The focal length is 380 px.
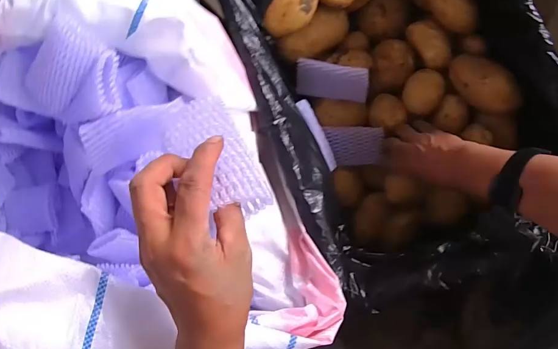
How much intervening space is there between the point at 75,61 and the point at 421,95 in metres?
0.423

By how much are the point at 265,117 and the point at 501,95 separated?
0.293 metres

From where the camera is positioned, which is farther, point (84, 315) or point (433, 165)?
point (433, 165)

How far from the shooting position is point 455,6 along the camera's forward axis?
0.445 meters

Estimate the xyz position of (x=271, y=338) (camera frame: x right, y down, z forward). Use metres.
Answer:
(-0.009, 0.146, 0.314)

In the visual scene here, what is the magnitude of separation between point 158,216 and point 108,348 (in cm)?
13.9

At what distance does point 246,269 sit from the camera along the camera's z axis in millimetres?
226

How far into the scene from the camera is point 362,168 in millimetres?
536

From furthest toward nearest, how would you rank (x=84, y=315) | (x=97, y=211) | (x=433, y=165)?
(x=433, y=165) → (x=97, y=211) → (x=84, y=315)

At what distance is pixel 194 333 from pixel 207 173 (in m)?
0.098

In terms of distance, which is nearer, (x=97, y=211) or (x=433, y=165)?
(x=97, y=211)

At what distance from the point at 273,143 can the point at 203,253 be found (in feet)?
0.741

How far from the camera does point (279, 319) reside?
0.333 m

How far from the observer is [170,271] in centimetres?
19.7

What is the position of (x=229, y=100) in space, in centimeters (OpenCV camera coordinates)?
(-5.1, -7.6, 37.4)

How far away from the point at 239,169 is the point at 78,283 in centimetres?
15.9

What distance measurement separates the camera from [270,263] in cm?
39.4

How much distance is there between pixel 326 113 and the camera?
1.704 feet

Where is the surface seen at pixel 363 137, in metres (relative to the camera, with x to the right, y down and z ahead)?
(0.117, -0.053, 0.517)

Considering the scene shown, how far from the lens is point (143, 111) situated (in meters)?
0.313

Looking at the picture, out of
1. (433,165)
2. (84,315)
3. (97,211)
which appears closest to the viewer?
(84,315)

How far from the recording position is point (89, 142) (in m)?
0.302
